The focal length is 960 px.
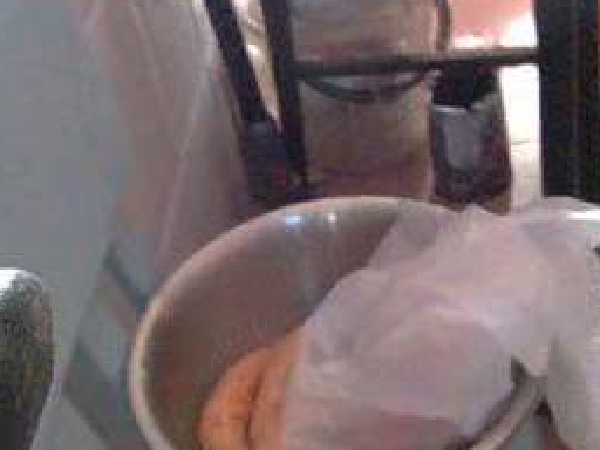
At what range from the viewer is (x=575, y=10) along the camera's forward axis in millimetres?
835

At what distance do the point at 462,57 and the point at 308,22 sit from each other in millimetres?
182

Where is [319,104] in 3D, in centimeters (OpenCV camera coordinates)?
(2.5, -14.9, 120.3)

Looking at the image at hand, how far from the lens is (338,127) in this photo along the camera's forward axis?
1.230 metres

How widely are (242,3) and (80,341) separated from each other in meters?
0.615

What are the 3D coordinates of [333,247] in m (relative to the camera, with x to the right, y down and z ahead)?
(0.026, 0.018, 0.731)

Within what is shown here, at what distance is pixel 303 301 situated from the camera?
74.0 cm

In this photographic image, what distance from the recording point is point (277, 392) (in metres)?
0.676

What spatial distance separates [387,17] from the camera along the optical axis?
3.720 feet

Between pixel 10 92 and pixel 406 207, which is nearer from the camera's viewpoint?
pixel 10 92

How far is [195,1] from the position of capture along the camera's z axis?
1.049 m

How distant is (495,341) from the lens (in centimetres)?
54.4

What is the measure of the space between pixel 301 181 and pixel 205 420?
0.585 m

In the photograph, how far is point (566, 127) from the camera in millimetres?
907

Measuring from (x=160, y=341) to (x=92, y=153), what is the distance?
13.8 centimetres

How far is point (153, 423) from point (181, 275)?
133 mm

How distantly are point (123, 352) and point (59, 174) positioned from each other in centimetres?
13.8

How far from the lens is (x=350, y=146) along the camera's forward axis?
49.25 inches

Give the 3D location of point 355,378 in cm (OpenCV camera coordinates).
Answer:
(3.4, 9.6, 59.4)
